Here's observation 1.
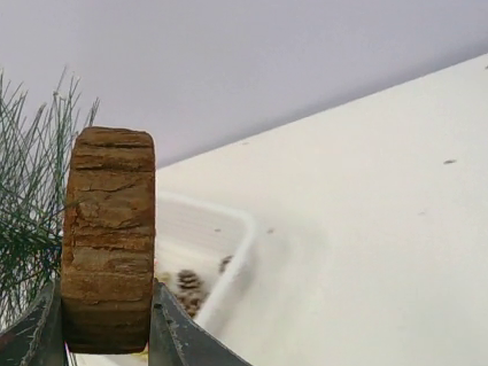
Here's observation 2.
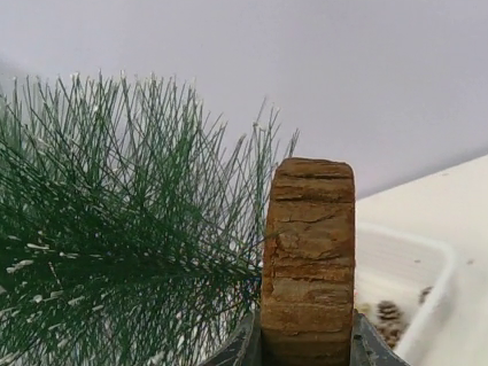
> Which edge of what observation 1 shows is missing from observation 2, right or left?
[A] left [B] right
[B]
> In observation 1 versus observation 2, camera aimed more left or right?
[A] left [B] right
[B]
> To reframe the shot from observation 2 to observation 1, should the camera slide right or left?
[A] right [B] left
[A]
